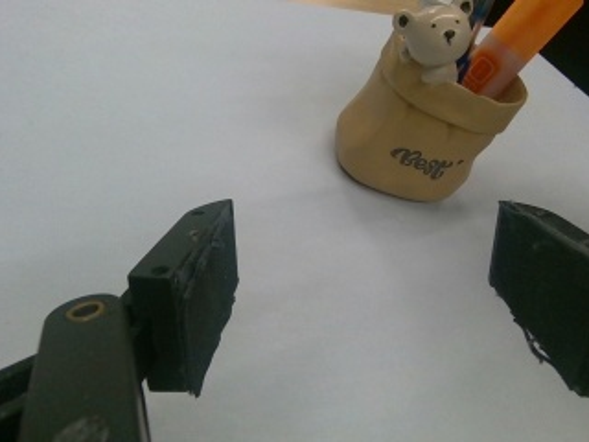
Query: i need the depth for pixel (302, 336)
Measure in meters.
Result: About 0.166 m.
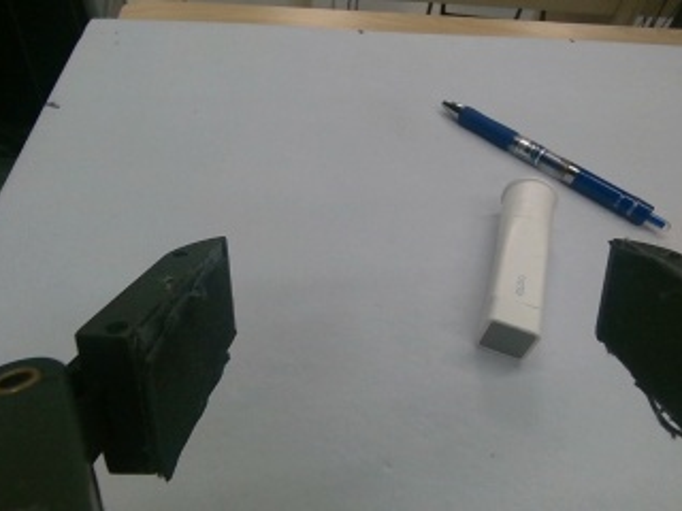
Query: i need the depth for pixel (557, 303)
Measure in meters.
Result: About 0.197 m.
